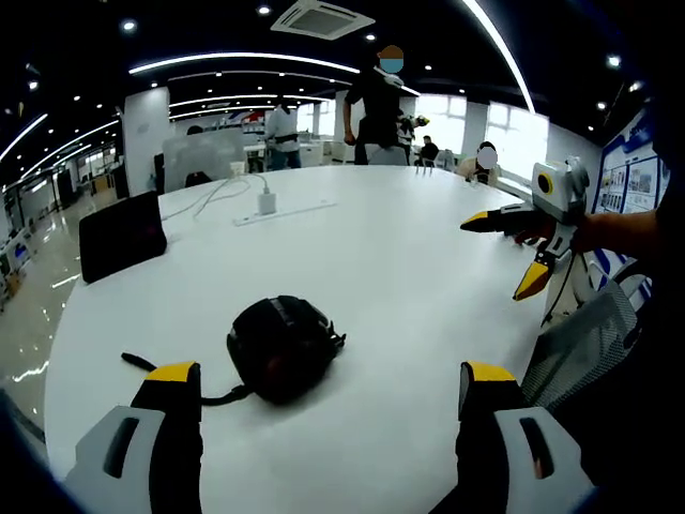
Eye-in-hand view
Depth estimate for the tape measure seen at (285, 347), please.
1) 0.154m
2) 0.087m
1)
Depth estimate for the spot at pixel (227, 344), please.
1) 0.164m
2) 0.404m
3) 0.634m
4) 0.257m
1)
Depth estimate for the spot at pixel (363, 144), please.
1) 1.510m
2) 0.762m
1)
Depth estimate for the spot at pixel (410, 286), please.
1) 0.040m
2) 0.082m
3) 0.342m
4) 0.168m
3)
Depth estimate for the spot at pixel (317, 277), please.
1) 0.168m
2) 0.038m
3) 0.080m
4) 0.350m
4)
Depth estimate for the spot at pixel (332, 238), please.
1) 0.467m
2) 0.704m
1)
